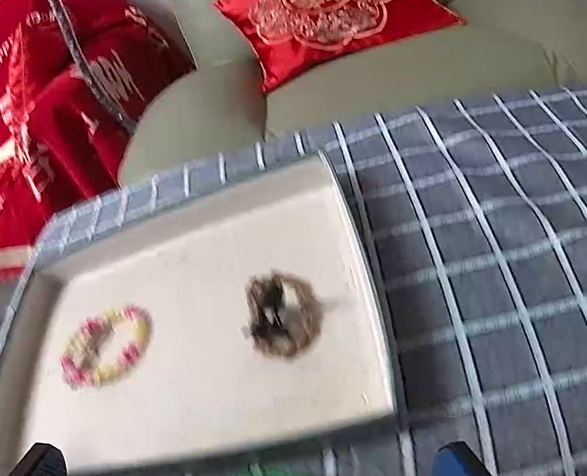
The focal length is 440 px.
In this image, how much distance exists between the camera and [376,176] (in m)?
0.340

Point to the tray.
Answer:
(373, 280)

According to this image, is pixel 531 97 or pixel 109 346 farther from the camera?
pixel 531 97

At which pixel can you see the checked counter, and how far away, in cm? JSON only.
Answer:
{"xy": [578, 294], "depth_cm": 21.3}

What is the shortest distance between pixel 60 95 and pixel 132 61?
0.412m

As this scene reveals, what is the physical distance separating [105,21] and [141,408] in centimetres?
136.3

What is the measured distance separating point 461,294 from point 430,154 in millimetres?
140

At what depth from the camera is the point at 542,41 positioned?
1.979 ft

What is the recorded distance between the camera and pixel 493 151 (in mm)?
318

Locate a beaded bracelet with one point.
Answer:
[107,347]

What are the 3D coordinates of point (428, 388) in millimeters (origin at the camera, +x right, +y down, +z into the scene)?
(70, 74, 206)

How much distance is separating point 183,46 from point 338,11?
90.0 centimetres

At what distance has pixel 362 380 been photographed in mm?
221

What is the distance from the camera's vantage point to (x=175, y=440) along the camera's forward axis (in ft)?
0.741

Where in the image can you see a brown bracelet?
[281,315]

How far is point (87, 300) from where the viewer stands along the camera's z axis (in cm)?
34.8

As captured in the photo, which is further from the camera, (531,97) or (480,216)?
(531,97)

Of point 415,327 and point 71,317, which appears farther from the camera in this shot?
point 71,317

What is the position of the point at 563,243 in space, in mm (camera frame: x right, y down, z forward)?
(171, -5, 239)

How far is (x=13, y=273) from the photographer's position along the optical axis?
97.5 cm

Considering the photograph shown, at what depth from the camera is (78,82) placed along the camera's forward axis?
82.5 centimetres
